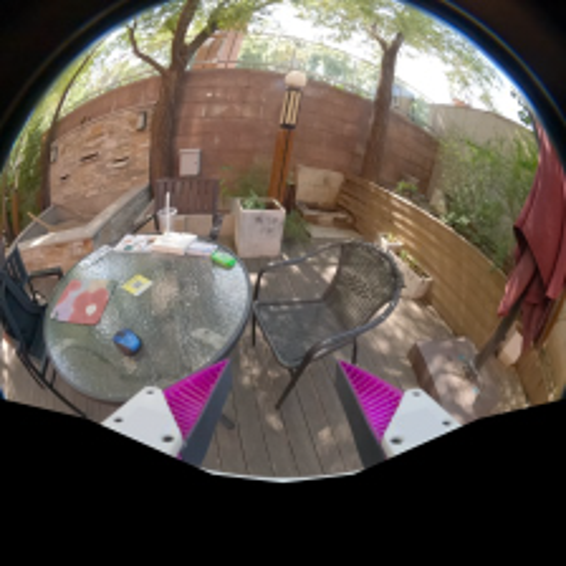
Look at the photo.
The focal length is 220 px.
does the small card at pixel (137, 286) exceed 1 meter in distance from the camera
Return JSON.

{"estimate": false}

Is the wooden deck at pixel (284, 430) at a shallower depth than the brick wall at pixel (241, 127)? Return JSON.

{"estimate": true}

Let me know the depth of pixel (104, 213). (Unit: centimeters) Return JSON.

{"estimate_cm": 171.0}

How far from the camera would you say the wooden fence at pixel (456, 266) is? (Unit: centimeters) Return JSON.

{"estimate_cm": 170.2}

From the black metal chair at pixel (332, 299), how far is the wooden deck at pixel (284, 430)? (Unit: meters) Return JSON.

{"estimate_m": 0.752}

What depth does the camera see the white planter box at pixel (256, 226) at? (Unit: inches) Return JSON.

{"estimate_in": 80.1}

